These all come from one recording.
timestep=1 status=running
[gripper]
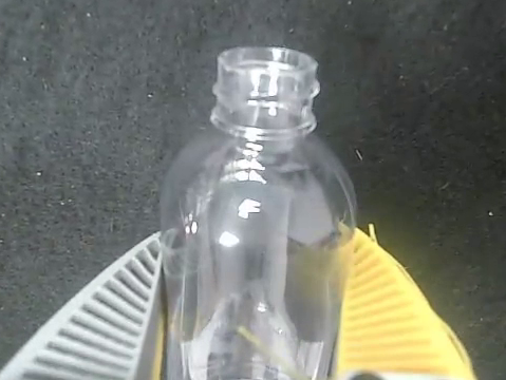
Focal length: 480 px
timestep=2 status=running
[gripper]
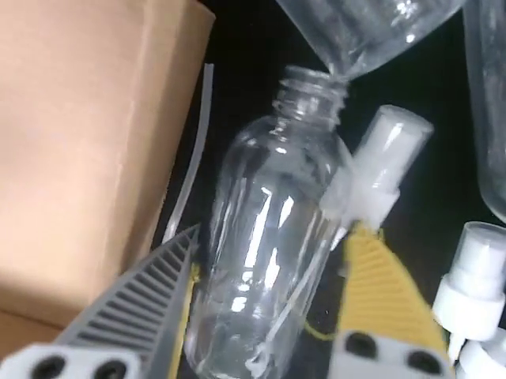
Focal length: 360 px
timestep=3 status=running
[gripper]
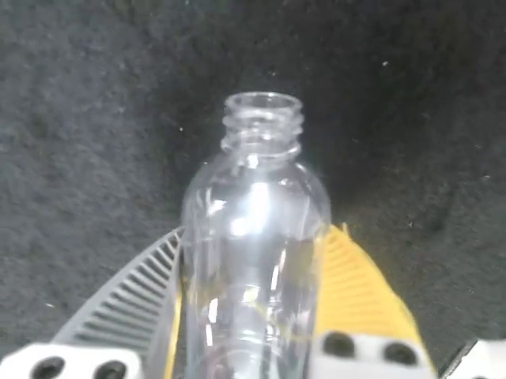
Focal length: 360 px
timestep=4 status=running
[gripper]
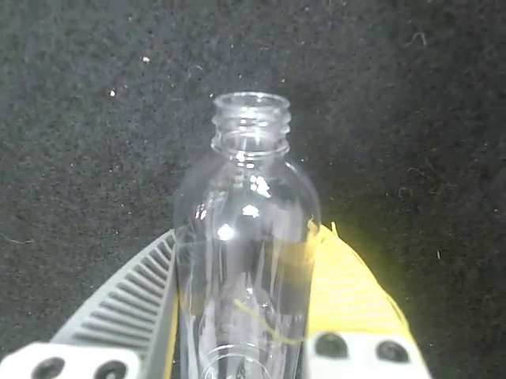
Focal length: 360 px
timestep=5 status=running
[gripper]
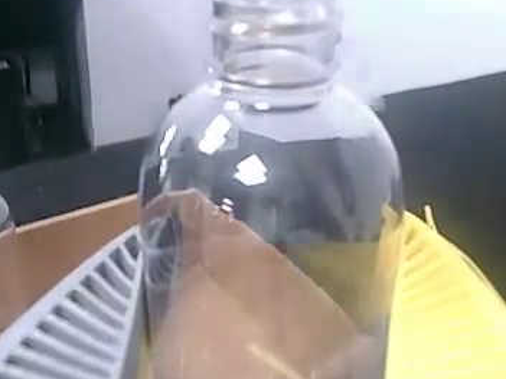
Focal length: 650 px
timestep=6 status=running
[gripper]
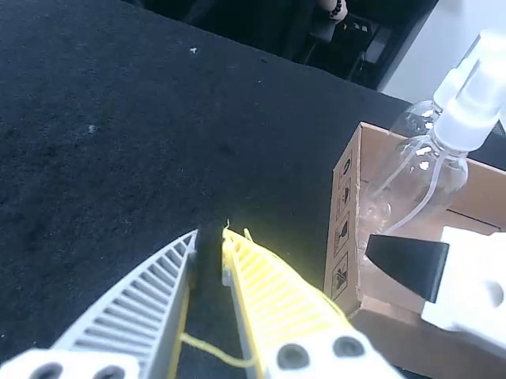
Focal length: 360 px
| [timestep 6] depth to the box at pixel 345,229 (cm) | 23 |
